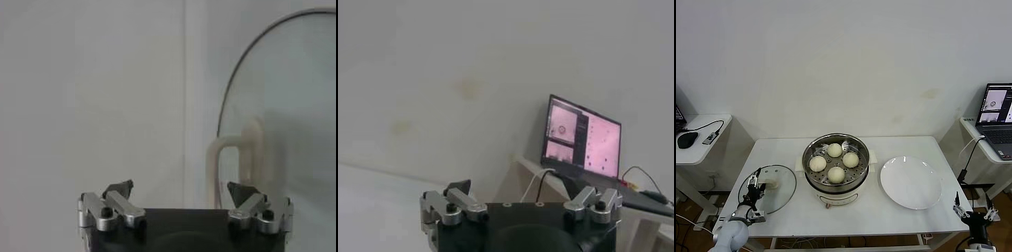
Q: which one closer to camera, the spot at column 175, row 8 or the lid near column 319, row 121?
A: The lid near column 319, row 121
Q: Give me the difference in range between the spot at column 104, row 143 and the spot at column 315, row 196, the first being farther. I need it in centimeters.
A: ~36.7 cm
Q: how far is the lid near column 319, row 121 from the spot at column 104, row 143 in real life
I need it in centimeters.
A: ~45.6 cm
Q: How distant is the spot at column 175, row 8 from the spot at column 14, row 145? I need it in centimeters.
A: ~45.9 cm
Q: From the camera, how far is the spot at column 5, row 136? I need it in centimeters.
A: ~52.0 cm
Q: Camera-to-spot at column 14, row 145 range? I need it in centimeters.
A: ~52.5 cm
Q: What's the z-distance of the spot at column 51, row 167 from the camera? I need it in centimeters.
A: ~54.1 cm
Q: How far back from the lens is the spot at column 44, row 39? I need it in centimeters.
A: ~51.2 cm
